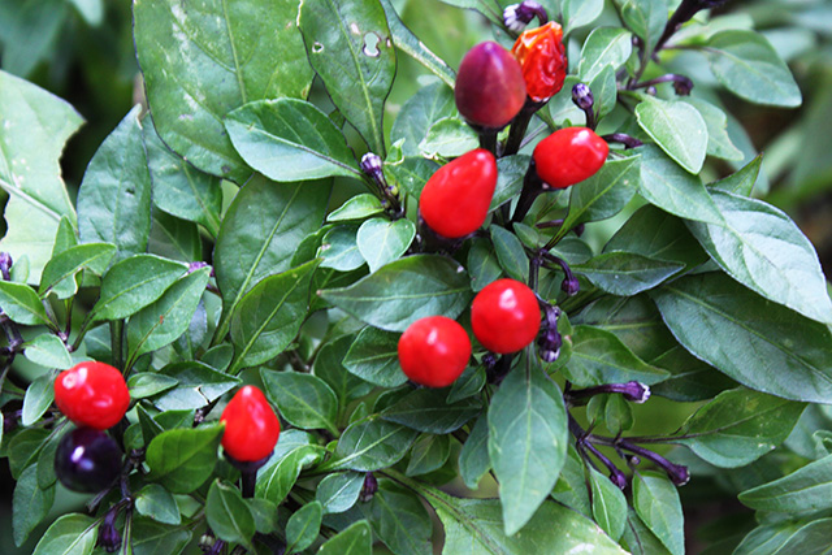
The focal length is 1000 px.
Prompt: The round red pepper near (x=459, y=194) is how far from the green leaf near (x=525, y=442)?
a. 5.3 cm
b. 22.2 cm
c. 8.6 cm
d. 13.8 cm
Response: a

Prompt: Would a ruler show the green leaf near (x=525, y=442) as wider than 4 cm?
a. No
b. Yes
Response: a

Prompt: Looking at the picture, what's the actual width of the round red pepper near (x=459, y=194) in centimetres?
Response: 1.4 cm.

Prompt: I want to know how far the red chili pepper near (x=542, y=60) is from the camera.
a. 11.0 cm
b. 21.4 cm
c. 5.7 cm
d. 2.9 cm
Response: b

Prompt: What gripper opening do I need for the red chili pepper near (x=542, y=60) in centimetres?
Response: 1.0 cm.

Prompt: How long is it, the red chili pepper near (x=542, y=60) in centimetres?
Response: 1.6 cm.

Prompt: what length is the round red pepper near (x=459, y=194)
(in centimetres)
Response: 2.0 cm.

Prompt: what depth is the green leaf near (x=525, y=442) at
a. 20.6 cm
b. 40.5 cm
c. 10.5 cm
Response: a

